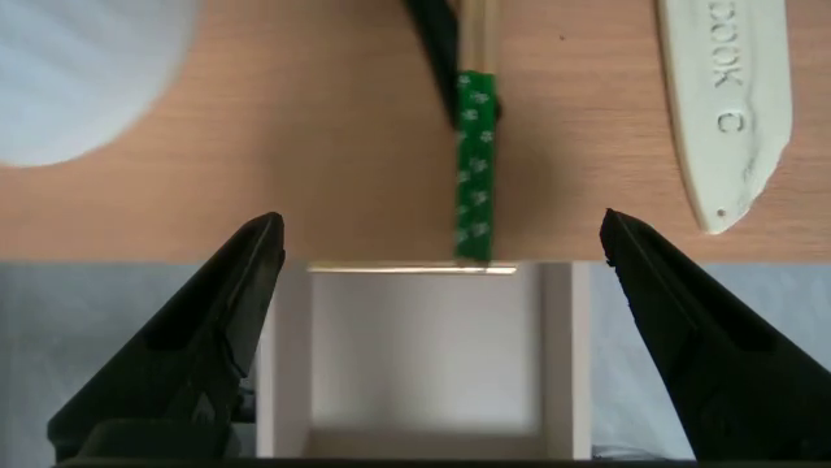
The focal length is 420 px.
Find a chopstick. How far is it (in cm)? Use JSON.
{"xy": [481, 125], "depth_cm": 17.5}
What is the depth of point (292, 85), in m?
0.198
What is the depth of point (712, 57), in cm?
17.8
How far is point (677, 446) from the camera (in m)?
0.938
